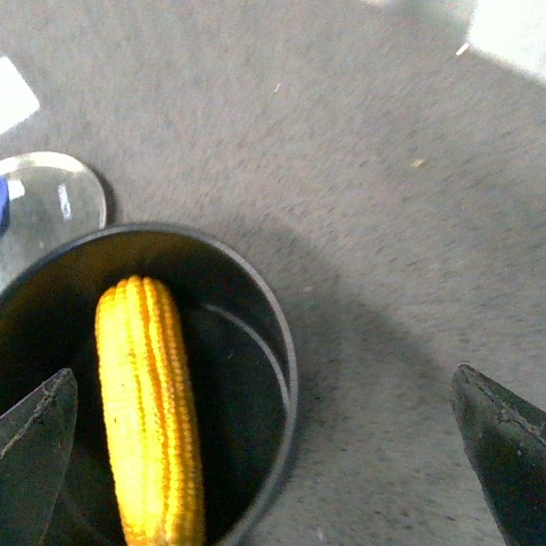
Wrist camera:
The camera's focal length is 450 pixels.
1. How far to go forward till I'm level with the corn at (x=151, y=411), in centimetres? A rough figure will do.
9 centimetres or so.
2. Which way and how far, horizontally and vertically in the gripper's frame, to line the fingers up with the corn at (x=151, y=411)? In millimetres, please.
Go 46 millimetres left and 107 millimetres down.
